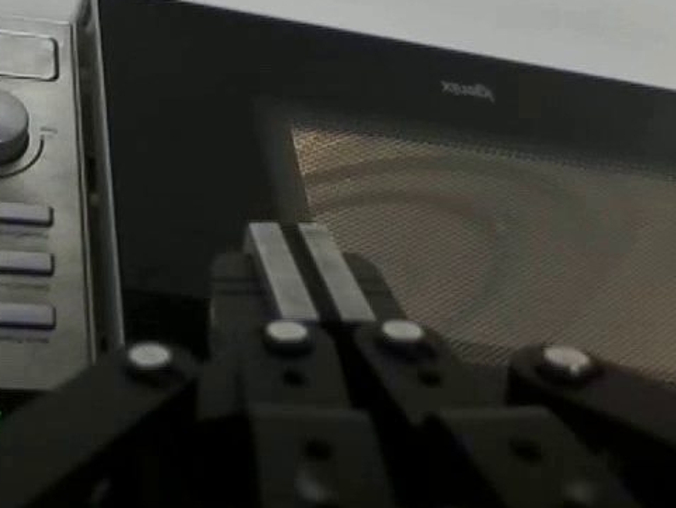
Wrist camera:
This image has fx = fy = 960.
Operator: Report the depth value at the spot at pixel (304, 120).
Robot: I'd estimate 403 mm.
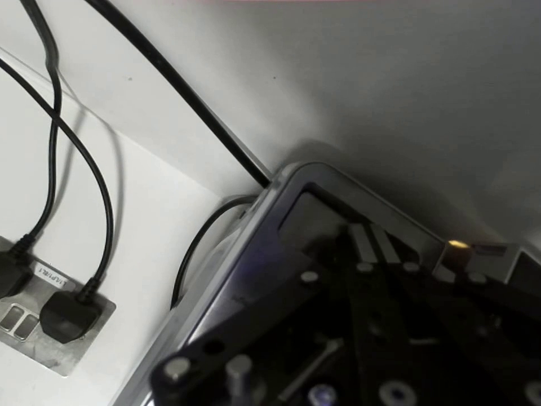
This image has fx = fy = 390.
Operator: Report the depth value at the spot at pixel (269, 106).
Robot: I'd estimate 184 mm.
